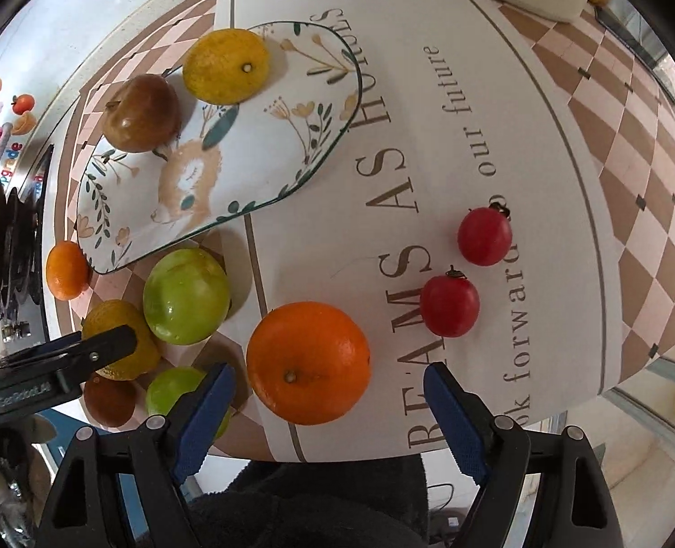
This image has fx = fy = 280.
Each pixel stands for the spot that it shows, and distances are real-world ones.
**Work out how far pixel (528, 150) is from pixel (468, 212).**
2.6 inches

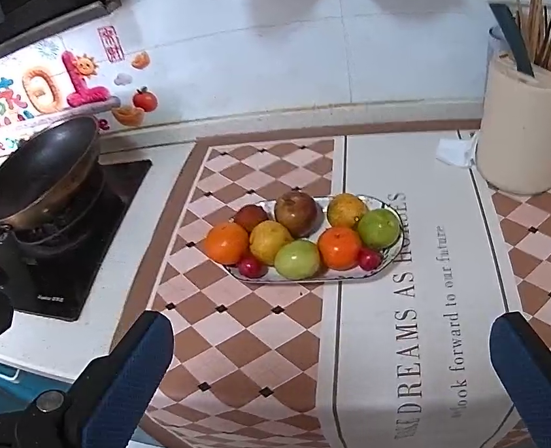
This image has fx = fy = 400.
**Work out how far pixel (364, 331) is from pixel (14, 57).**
38.3 inches

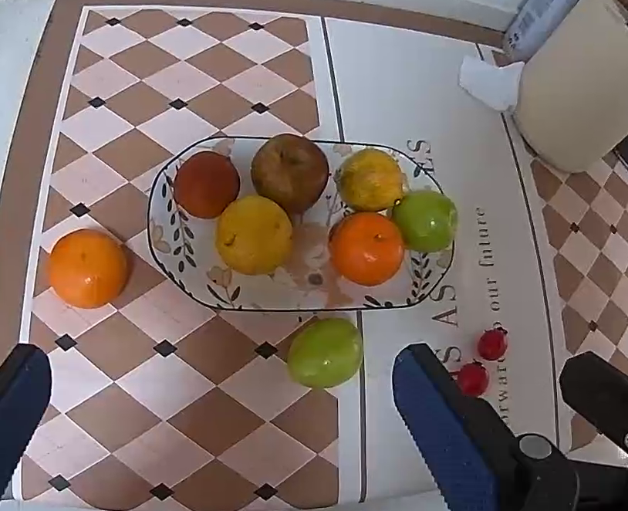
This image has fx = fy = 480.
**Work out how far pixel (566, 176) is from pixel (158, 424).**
21.7 inches

